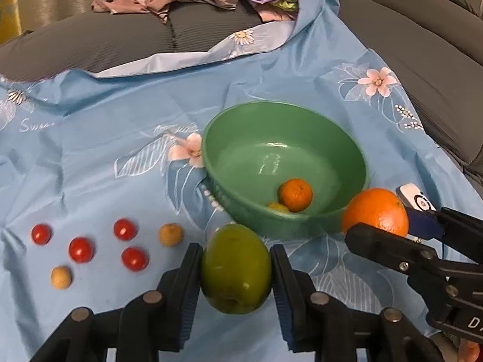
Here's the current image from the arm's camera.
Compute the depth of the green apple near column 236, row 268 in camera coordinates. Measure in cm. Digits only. 9.5
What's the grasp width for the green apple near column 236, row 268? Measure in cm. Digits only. 3.0
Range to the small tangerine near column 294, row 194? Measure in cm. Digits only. 29.3
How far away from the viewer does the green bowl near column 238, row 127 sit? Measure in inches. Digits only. 13.6
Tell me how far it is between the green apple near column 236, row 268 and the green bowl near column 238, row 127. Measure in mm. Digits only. 276
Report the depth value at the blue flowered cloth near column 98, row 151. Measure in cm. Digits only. 34.8
